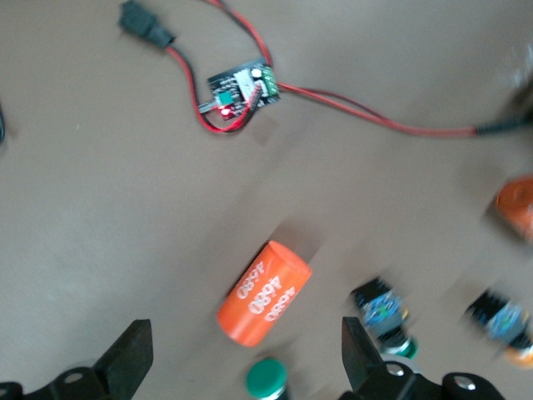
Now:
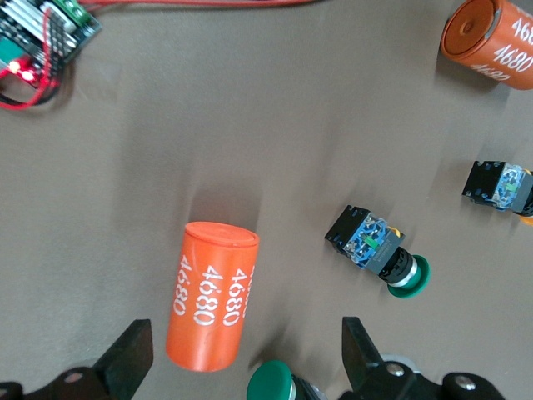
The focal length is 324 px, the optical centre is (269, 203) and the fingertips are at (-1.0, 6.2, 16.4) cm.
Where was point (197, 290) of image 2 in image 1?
[261, 288]
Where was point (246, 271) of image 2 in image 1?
[295, 290]
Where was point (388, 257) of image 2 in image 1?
[390, 328]
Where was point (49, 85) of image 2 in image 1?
[239, 124]
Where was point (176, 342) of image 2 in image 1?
[228, 314]
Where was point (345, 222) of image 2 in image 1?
[371, 288]
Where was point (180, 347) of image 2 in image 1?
[229, 319]
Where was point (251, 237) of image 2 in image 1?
[307, 270]
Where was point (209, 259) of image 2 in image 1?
[278, 271]
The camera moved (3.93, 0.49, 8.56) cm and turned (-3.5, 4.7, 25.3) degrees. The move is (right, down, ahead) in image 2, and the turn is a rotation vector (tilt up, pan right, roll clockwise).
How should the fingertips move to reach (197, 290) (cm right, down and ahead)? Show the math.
Same point in image 1: (261, 288)
Lens distortion: small
Without the rotation = (261, 288) rotated by (3.5, -4.7, -25.3) degrees = (268, 269)
Disparity in x = 268 - 197 = 71 px
Pixels from centre = 268 - 269 = -1 px
Depth = (focal length * move right - pixels from centre * move ahead) / disparity = (324 * 3.93 - (-1) * 8.56) / 71 = (1273.32 - (-8.56)) / 71 = 1281.88 / 71 = 18.1 cm
Right of the camera = (x - centre x) * depth / focal length = (197 - 269) * 18.1 / 324 = -4.0 cm
Down from the camera = (y - centre y) * depth / focal length = (290 - 203) * 18.1 / 324 = 4.9 cm
From the fingertips = (right, down, depth) - fingertips = (-4.0, 4.9, 18.1) - (-1.0, 6.2, 16.4) = (-3.0, -1.3, 1.7) cm
Would the fingertips close on that exact spot? no
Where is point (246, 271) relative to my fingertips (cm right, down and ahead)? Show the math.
Same point in image 1: (295, 290)
Lens distortion: small
Without the rotation = (295, 290) rotated by (3.5, -4.7, -25.3) degrees = (299, 256)
Disparity in x = 299 - 246 = 53 px
Pixels from centre = 299 - 269 = 30 px
Depth = (focal length * move right - pixels from centre * move ahead) / disparity = (324 * 3.93 - 30 * 8.56) / 53 = (1273.32 - 256.8) / 53 = 1016.52 / 53 = 19.2 cm
Right of the camera = (x - centre x) * depth / focal length = (246 - 269) * 19.2 / 324 = -1.4 cm
Down from the camera = (y - centre y) * depth / focal length = (271 - 203) * 19.2 / 324 = 4.0 cm
From the fingertips = (right, down, depth) - fingertips = (-1.4, 4.0, 19.2) - (-1.0, 6.2, 16.4) = (-0.4, -2.2, 2.8) cm
Would the fingertips close on that exact spot? no
